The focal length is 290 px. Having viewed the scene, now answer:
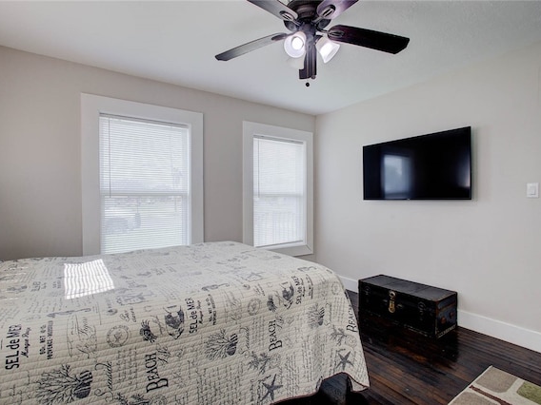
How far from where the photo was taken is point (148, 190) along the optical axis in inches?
113

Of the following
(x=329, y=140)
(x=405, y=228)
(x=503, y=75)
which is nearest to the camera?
(x=503, y=75)

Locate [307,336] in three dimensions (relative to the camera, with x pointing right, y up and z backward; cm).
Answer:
(19, -71, -155)

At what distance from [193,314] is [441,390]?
1626mm

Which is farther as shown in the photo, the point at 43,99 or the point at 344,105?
the point at 344,105

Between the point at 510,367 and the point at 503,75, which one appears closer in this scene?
the point at 510,367

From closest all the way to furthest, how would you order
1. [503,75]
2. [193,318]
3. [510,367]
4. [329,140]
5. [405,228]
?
[193,318] < [510,367] < [503,75] < [405,228] < [329,140]

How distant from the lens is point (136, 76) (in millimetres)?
2754

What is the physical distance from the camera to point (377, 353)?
2.23 meters

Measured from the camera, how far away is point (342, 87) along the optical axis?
10.1ft

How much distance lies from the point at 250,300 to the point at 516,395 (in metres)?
1.71

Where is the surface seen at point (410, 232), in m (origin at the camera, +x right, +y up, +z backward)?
(1.49, -0.32, -3.12)

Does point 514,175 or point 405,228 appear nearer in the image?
point 514,175

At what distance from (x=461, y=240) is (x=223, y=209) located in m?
2.40

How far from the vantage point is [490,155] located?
2.50 meters

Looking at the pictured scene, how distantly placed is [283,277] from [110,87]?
236 cm

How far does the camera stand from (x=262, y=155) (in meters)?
3.69

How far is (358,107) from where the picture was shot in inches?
142

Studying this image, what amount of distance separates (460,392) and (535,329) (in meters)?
1.04

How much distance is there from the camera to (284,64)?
253 cm

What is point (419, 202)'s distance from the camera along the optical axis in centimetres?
302

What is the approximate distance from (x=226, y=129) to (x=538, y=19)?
2.68 meters

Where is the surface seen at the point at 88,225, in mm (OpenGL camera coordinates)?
(-1616, -207, -2530)
